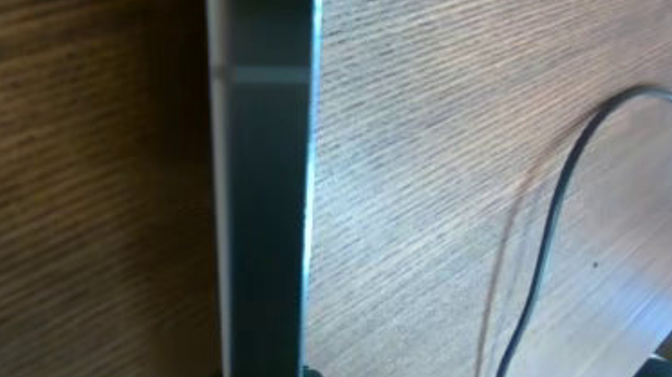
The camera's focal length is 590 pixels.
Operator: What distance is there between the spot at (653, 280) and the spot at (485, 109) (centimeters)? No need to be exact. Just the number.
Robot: 39
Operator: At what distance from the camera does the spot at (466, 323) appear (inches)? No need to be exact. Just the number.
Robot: 10
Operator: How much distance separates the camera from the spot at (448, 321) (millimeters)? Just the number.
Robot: 237
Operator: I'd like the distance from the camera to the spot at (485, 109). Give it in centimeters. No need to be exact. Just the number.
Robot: 19
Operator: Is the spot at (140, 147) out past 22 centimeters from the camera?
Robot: no
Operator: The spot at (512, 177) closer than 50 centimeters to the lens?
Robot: yes
